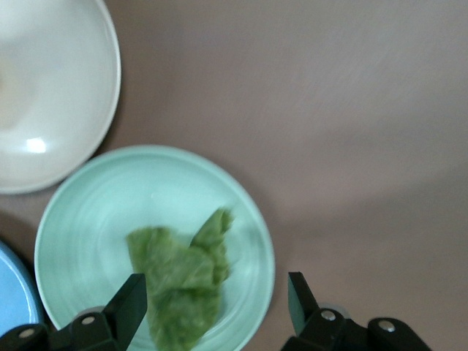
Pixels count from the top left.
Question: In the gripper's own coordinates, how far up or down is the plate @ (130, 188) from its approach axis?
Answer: Shift 41 mm up.

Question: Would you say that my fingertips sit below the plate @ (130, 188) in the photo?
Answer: Yes.

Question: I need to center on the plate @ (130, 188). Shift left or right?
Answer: left

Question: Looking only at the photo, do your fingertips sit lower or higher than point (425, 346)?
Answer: The fingertips are higher in the photo.

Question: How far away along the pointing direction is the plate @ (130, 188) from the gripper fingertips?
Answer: It's 79 mm.

